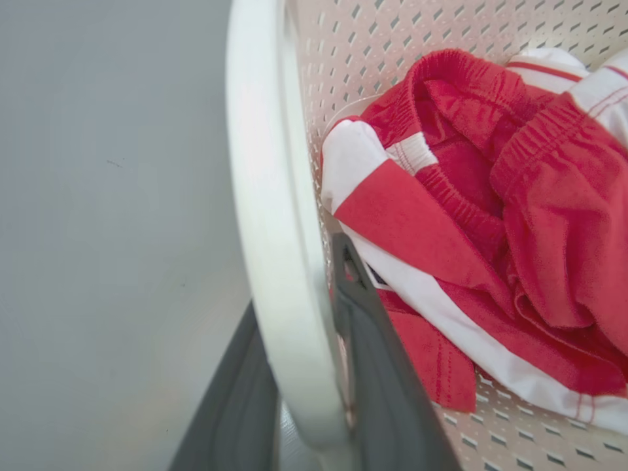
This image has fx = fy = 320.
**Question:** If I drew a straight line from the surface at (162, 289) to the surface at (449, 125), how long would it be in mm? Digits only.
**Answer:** 202

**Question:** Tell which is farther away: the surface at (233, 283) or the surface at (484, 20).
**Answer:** surface at (233, 283)

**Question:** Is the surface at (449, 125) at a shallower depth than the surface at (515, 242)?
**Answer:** no

